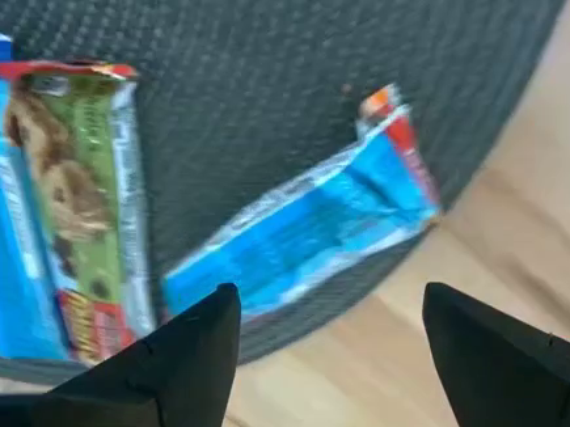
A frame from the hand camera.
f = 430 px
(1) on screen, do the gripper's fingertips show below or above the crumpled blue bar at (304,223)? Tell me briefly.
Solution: The gripper's fingertips appear below the crumpled blue bar at (304,223) in the picture.
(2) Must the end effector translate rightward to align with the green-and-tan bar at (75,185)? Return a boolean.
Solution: false
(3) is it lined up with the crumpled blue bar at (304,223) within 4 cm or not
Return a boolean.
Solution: true
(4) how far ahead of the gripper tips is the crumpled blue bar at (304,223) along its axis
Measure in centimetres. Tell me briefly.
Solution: Roughly 3 cm ahead of the tips.
